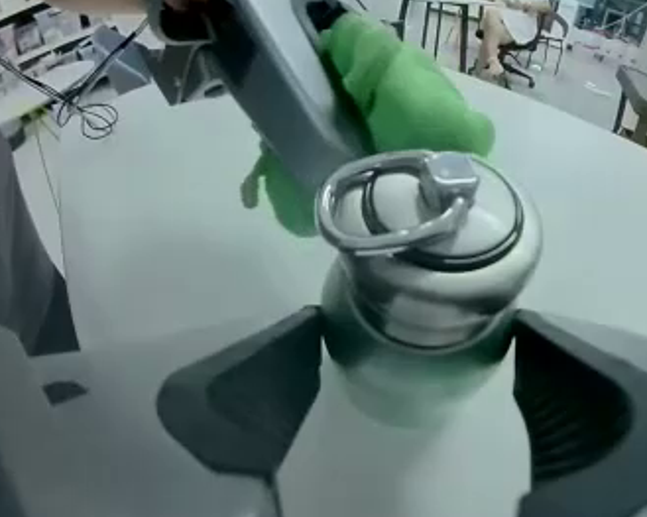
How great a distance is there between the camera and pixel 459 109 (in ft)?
0.245

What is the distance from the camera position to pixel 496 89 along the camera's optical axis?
37.9 centimetres

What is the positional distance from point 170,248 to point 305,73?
220mm

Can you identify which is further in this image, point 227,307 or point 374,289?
point 227,307

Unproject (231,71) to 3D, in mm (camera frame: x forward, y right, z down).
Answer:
(95, -37, -64)

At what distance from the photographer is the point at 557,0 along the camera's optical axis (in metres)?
2.425

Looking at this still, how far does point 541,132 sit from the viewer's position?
29.6 cm

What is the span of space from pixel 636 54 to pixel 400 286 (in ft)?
19.104

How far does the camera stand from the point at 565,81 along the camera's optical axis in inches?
83.74

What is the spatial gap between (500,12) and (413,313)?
113.43 inches

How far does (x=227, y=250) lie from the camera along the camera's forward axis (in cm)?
25.2

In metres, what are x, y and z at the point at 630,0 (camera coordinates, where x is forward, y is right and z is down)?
(1.703, 4.498, -3.689)

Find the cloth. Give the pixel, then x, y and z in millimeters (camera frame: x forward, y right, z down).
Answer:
(380, 107), at (80, 16, -45)

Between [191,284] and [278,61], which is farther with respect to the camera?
[191,284]

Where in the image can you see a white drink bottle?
(406, 453)

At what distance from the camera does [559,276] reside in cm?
19.0

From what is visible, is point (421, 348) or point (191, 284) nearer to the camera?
point (421, 348)

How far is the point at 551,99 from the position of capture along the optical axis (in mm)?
1899

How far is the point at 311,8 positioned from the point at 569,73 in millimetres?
4126
